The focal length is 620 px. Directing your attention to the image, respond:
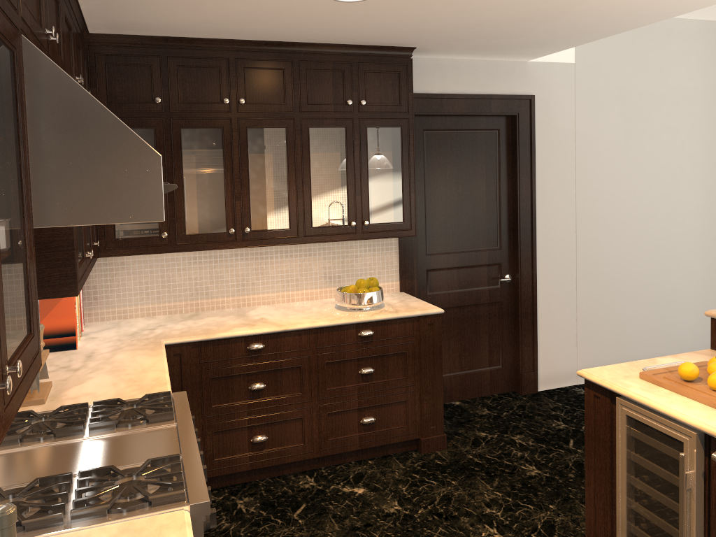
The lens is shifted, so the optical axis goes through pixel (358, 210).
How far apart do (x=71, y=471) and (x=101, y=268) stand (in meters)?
2.10

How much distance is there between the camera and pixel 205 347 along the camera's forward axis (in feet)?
11.2

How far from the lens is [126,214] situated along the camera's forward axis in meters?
1.53

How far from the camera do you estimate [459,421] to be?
4.36 metres

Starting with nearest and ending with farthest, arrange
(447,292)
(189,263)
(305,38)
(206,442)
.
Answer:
(206,442) < (305,38) < (189,263) < (447,292)

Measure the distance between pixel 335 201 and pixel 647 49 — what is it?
3.06 m

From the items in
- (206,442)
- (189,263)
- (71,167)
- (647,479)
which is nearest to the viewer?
(71,167)

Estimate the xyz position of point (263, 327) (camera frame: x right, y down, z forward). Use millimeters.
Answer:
(-543, 672, 3535)

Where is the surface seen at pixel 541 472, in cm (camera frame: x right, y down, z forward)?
(107, 153, 361)

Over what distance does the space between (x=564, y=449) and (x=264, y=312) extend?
208 cm

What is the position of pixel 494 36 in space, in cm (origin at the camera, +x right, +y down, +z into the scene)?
(84, -107, 379)

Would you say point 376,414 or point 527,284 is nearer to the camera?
point 376,414

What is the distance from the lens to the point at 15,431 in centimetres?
213

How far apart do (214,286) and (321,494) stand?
143 centimetres

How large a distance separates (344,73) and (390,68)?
1.06 ft

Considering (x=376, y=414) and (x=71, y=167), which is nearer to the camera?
(x=71, y=167)

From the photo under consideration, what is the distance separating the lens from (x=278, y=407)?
358 cm

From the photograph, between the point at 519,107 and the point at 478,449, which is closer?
the point at 478,449

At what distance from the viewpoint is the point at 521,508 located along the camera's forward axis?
323cm

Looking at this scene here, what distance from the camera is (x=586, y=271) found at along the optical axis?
5.01 metres

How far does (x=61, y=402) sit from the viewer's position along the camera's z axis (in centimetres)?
244

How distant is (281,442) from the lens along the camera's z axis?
3.60 metres

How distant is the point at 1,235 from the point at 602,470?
7.99 ft
